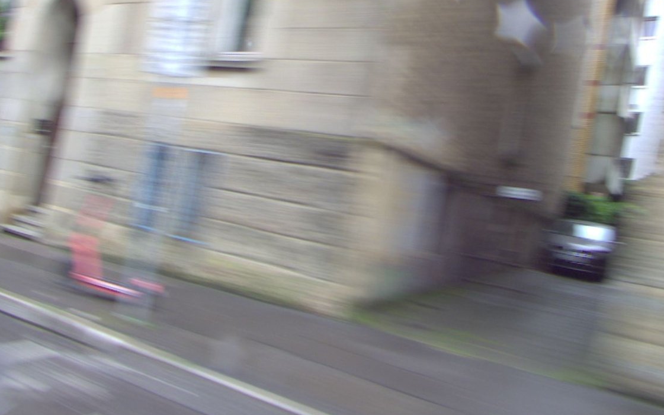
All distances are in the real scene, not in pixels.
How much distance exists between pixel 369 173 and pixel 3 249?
6.05m

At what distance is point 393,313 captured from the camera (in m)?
7.97

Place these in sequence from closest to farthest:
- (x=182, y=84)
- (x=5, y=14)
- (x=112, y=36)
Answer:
(x=182, y=84)
(x=112, y=36)
(x=5, y=14)

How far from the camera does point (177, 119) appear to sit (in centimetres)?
819

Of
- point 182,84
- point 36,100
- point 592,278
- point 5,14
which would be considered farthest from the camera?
point 592,278

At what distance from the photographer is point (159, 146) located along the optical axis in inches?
324

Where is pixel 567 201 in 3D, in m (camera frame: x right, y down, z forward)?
(7.36, -0.18, 18.40)

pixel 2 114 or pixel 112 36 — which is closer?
pixel 112 36

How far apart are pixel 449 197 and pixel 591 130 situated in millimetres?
17461

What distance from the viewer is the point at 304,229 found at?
6918 mm

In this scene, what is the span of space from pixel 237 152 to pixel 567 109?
12.3 metres

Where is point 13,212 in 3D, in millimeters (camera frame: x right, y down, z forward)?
(-5605, 86, 10167)

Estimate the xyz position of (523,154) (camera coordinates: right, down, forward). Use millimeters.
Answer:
(4337, -1165, 13342)

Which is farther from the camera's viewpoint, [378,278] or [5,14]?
[5,14]

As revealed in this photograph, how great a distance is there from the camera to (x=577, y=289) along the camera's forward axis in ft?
43.2

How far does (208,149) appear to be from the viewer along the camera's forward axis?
7.81 m

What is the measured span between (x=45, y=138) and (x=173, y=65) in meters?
6.25

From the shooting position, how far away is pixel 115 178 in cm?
864

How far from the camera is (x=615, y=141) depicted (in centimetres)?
2380

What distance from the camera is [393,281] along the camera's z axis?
7938 millimetres

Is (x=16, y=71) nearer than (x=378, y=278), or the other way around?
(x=378, y=278)

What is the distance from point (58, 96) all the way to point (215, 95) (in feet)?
14.0

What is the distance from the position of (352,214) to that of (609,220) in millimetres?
17233
